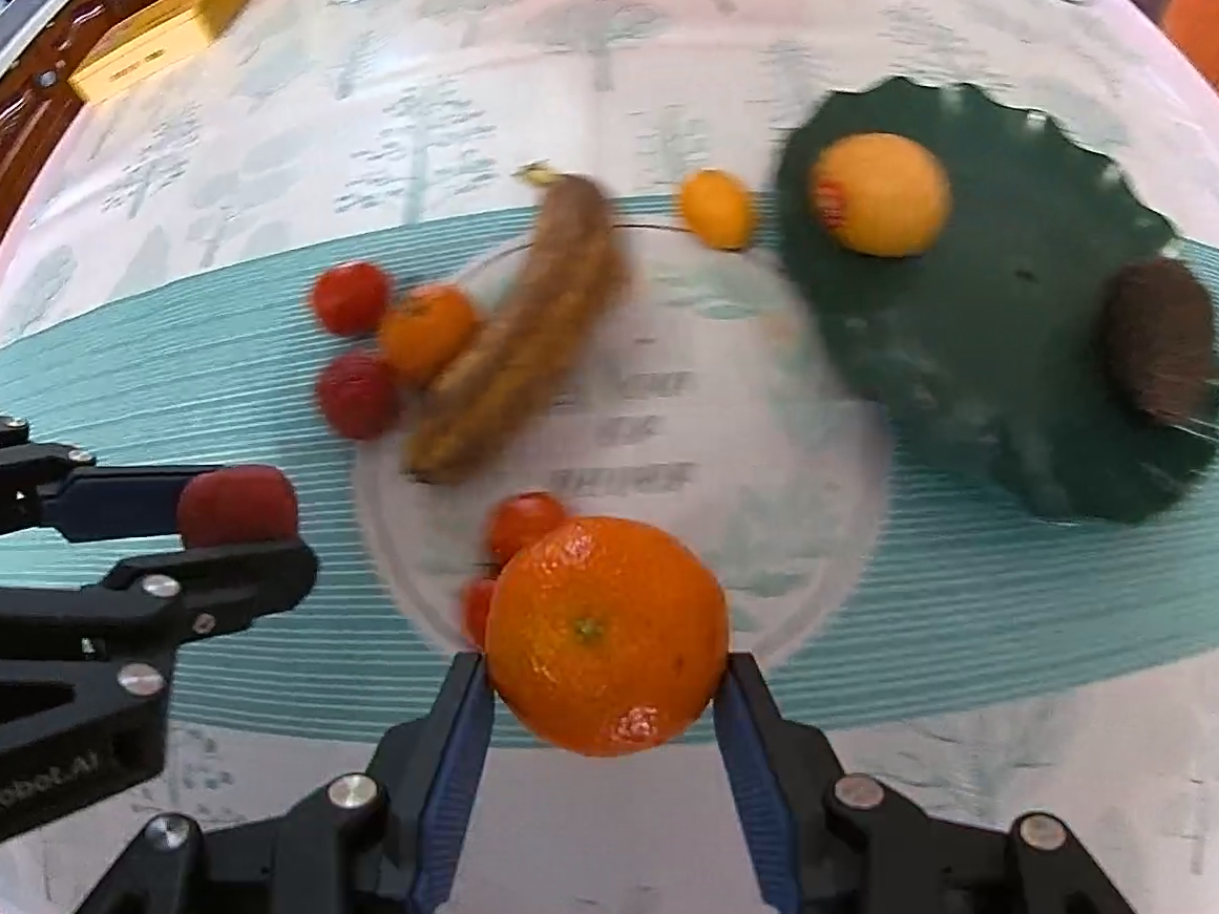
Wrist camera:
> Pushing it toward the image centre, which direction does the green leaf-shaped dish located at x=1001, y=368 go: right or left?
Left
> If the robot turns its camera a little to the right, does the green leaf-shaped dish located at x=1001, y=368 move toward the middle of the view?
Yes
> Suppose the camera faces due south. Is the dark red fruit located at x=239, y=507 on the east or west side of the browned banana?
East
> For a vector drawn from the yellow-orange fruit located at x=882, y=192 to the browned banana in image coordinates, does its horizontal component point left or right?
Left
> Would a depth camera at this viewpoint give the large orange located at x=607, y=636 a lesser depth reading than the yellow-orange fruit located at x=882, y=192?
Yes
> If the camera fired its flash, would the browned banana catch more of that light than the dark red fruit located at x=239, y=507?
No
